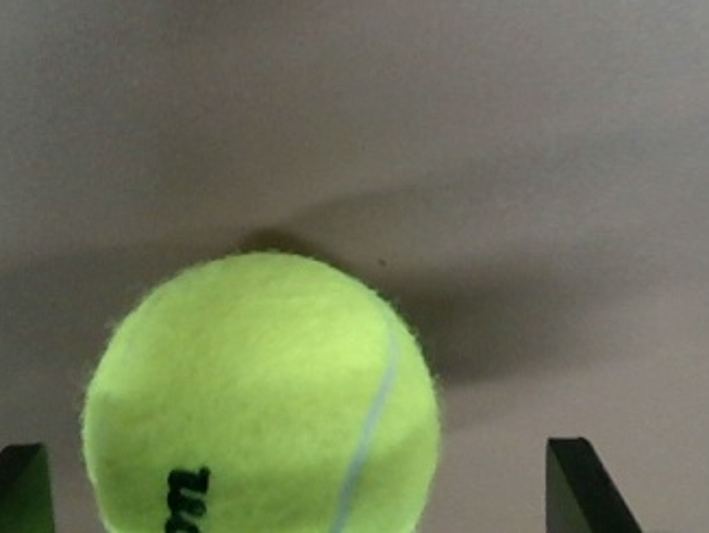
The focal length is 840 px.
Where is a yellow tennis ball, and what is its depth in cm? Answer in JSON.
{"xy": [266, 423], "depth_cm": 14.1}
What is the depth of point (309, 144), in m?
0.177
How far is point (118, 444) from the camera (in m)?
0.146
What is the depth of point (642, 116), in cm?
17.6
